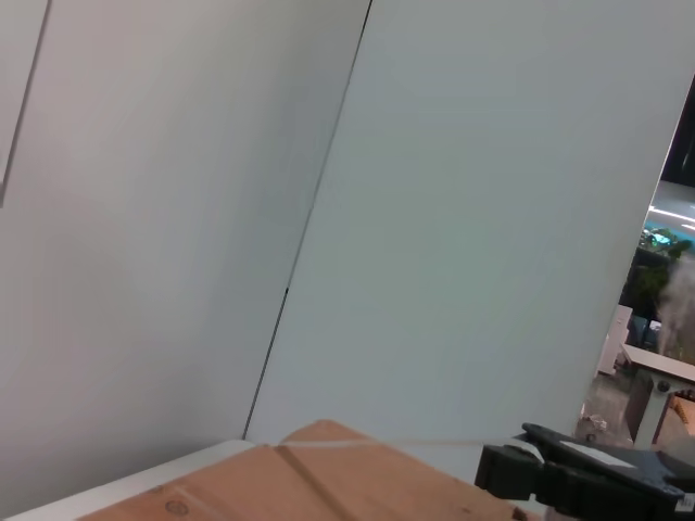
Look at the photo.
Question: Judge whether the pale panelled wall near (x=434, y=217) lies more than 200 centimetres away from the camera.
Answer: No

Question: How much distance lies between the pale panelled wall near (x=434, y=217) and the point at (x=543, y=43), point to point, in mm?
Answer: 227 millimetres

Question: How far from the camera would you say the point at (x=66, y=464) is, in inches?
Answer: 27.9 inches

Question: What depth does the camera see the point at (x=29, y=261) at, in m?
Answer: 0.601 metres

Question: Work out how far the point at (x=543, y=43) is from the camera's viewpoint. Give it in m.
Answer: 0.745 metres

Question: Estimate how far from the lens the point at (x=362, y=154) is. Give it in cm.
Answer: 84.2 centimetres

